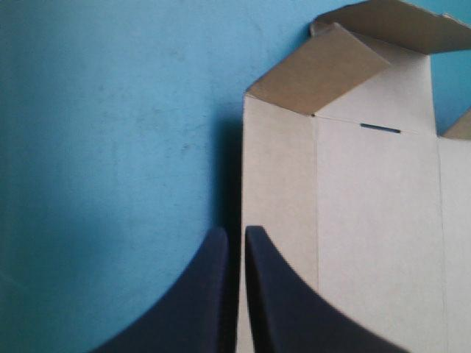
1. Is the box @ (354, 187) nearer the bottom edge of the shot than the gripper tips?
no
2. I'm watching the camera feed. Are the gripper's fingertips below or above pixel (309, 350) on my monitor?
above
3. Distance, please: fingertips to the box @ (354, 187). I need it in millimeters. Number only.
286
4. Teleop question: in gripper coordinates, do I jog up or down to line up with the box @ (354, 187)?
down
